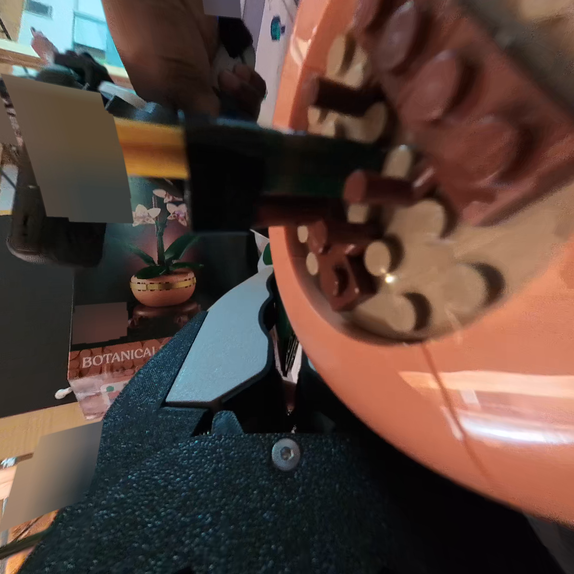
Measured from the camera, the long dark green leaf at (287, 338) is 10.3 cm away.
Measured in 3D, the distance from the long dark green leaf at (287, 338) to the salmon pot at (404, 419) is 7.2 cm.
Relative to the camera, the salmon pot at (404, 419) sits at a depth of 3.3 cm.
The range from the camera to the spot at pixel (11, 560) is 217.6 cm.
The distance from the camera to the spot at pixel (473, 480) is 2.8 cm.
The camera is separated from the spot at pixel (511, 318) by 2.0 cm.
The nearer to the camera, of the spot at pixel (118, 63) and the spot at pixel (334, 402), is the spot at pixel (334, 402).
Looking through the camera, the spot at pixel (446, 557) is about 3.8 cm away.
